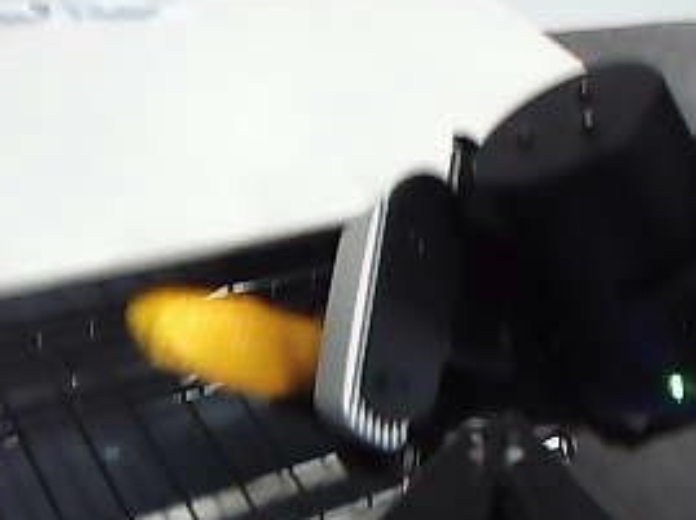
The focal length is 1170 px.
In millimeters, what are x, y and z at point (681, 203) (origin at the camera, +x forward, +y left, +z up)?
(310, -90, 15)

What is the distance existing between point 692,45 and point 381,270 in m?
0.97

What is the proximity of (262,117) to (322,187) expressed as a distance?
55mm

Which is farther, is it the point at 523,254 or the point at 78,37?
the point at 78,37

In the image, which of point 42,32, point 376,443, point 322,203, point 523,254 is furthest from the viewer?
point 42,32

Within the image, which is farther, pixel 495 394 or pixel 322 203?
pixel 322 203

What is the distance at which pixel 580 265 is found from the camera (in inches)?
12.28

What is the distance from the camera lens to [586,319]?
1.050 feet

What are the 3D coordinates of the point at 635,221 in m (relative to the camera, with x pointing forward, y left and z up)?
(0.306, -0.076, 0.010)

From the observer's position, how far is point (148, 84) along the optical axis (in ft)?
1.67

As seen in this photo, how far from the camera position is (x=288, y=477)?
21.59 inches

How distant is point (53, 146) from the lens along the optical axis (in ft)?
1.51

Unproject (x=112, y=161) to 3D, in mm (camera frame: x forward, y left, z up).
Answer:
(456, 88, 37)

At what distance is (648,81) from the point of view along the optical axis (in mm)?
314

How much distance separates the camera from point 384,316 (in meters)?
0.30

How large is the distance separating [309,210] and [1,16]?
0.599ft

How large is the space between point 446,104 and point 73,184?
17.9cm

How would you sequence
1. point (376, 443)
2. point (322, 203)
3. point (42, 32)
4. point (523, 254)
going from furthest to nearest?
1. point (42, 32)
2. point (322, 203)
3. point (523, 254)
4. point (376, 443)

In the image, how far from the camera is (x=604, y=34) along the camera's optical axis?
3.827 feet

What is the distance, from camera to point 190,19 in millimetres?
569

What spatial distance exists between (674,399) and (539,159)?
8.1 cm

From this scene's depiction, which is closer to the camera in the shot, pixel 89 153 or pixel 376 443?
pixel 376 443

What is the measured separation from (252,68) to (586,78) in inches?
9.35
